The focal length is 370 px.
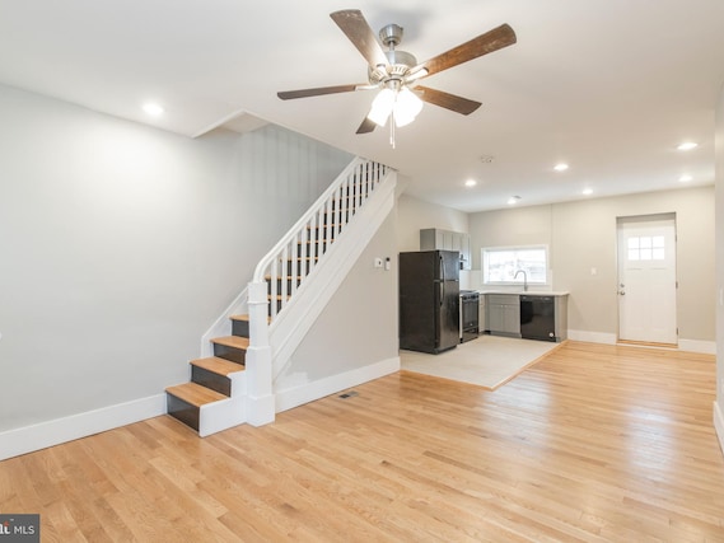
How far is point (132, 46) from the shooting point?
2116 mm

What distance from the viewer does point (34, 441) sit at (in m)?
2.61

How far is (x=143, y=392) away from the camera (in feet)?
10.4

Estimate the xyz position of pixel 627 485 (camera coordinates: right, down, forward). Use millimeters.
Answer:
(1550, 1248, 2193)

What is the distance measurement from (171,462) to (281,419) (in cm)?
93

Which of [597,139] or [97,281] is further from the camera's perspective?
[597,139]

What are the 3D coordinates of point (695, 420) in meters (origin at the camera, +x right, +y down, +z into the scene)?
(2.76, 1.23, 3.12)

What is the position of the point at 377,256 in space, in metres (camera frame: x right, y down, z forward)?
(0.18, -0.18, 4.45)

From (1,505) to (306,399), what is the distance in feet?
6.90

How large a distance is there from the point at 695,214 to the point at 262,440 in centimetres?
679

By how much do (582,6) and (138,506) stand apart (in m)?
3.42

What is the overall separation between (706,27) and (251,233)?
12.2 feet

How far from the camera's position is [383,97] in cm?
201

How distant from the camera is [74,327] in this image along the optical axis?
2.83 meters

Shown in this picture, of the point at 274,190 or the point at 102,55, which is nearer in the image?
the point at 102,55

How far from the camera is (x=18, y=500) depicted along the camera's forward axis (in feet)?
6.72

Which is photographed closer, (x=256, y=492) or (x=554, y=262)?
(x=256, y=492)

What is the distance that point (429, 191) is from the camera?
5948 millimetres

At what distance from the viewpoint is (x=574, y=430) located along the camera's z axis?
9.63 ft

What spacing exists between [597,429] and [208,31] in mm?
3802

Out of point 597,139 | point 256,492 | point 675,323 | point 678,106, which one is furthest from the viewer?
point 675,323

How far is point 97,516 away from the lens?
6.29ft

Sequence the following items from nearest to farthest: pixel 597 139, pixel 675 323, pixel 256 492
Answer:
pixel 256 492, pixel 597 139, pixel 675 323
